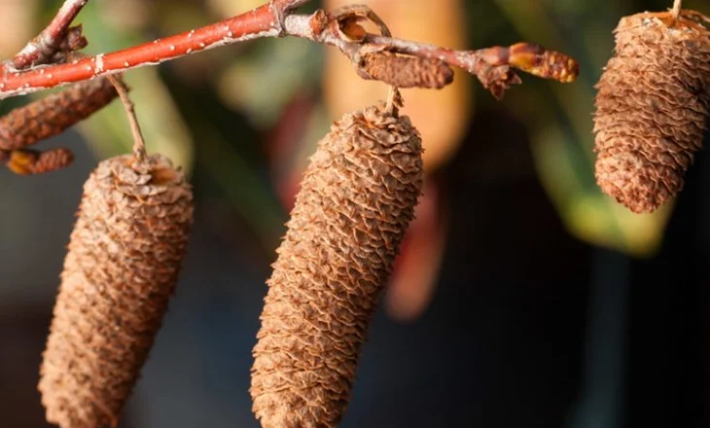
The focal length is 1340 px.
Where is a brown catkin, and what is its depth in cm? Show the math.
Position in the image: (333, 267)
Edge pixels: (283, 424), (385, 112)
Apparent size = sqrt((385 - 283)**2 + (424 - 112)**2) = 328 px
True size ~ 2.9 cm
Depth = focal length * true size / apparent size = 1340 * 2.9 / 328 = 11.8 cm
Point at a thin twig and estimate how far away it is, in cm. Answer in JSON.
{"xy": [131, 118], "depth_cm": 13.1}
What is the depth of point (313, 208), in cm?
11.8
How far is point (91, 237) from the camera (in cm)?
13.2
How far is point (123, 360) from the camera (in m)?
0.14
